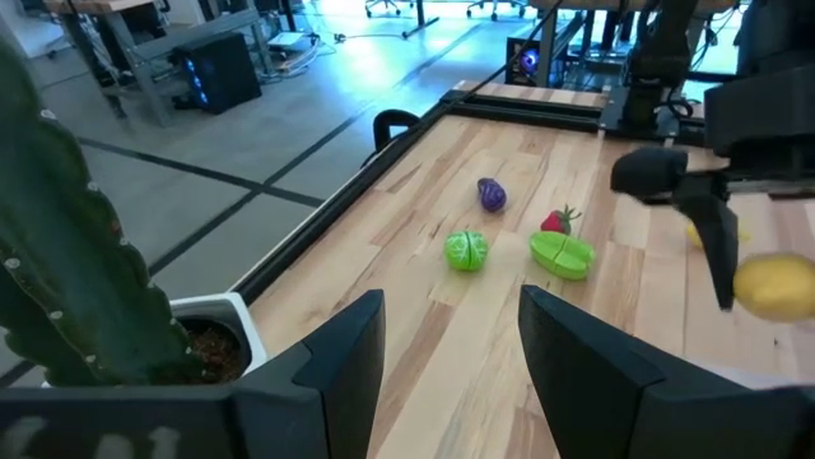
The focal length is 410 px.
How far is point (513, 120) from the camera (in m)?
0.82
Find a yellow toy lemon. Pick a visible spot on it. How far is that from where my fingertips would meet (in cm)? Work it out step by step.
Where the fingertips would meet: at (450, 305), depth ≈ 11.0 cm
Yellow toy lemon: at (773, 281), depth ≈ 24.3 cm
Ahead = object depth − fingertip depth = 24.3 − 11.0 = 13.3 cm
Right of the fingertips ≈ 20.6 cm
Down from the fingertips ≈ 0.9 cm
Straight-line distance = √(ahead² + right² + down²) = √(13.3² + 20.6² + 0.9²) = 24.5 cm
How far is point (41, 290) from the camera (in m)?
0.17
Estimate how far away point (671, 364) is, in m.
0.06
